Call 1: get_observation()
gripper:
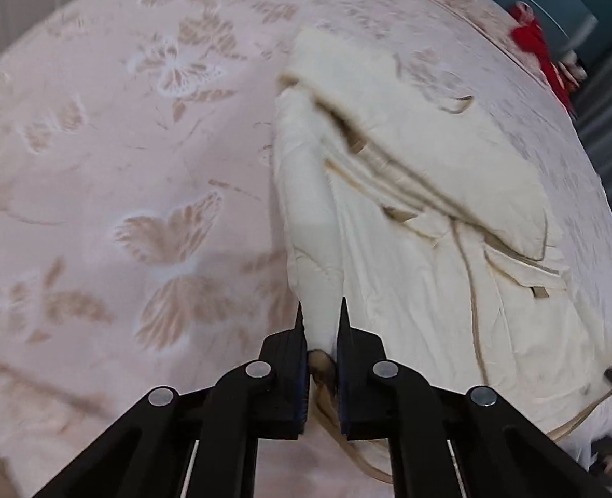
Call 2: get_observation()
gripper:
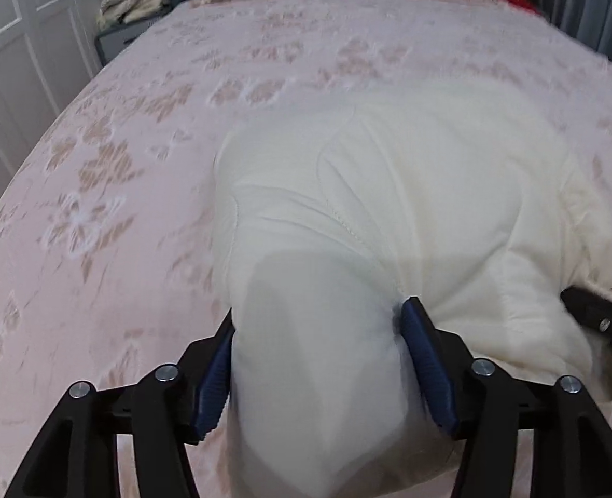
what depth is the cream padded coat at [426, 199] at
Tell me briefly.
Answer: Roughly 0.135 m.
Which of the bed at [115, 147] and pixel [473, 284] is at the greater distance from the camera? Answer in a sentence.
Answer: The farther one is the bed at [115, 147].
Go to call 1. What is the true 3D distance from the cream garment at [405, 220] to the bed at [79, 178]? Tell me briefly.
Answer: roughly 0.305 m
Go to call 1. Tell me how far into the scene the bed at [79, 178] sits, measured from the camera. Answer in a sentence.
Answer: The depth is 0.221 m.
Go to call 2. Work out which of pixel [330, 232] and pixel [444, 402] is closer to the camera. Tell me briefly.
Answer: Pixel [444, 402], by the look of it.
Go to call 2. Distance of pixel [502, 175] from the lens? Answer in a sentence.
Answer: The camera is 0.145 m from pixel [502, 175].
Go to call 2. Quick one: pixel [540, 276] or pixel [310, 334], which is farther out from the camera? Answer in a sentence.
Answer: I think pixel [540, 276].
